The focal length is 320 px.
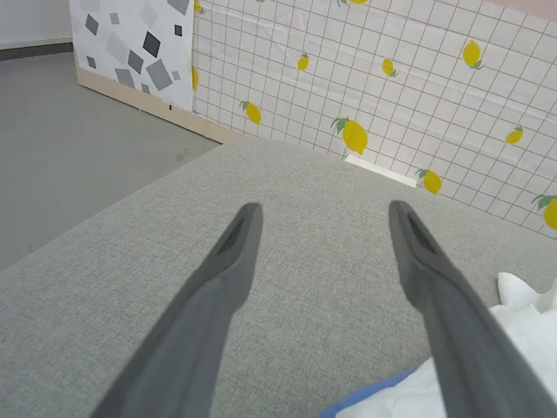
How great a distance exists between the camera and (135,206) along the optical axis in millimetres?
301

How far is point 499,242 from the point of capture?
33.3 cm

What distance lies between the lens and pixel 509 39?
63.2 cm

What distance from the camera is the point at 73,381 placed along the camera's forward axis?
6.98 inches

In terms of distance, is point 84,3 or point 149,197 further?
point 84,3

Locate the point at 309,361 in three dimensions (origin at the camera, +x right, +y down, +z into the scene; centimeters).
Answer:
(1.9, 9.1, 19.8)

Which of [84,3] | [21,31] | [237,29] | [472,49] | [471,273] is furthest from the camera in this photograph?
[21,31]

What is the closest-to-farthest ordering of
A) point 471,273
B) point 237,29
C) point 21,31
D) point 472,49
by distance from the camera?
1. point 471,273
2. point 472,49
3. point 237,29
4. point 21,31

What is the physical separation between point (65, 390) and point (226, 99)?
0.963 meters

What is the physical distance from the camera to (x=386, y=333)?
219 millimetres

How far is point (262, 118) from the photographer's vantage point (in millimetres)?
1004

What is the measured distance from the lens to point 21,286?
224 millimetres

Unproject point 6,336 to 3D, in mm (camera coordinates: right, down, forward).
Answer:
(-151, 71, 195)

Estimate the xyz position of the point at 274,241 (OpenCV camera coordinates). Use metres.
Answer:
(-0.003, 0.027, 0.277)

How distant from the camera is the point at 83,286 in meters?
0.226

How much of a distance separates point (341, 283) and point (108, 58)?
1.252m

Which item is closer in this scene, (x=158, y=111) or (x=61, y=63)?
(x=158, y=111)

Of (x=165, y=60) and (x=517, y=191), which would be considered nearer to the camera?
(x=517, y=191)

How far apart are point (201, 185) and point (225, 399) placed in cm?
21.0

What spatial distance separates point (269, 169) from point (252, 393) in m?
0.245

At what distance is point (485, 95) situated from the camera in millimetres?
705

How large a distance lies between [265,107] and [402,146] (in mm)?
423

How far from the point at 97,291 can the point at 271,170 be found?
214 millimetres
